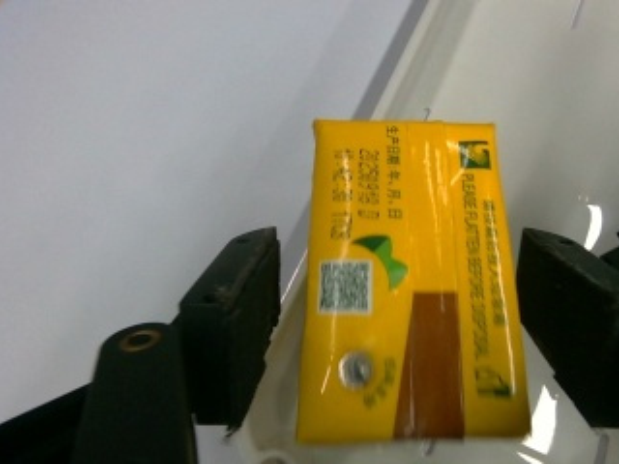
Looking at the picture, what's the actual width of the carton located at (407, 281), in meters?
Just about 0.045 m.

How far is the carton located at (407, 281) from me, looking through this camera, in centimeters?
Roughly 9.2 cm from the viewpoint.

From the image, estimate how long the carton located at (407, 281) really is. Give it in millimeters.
Around 72 mm long.

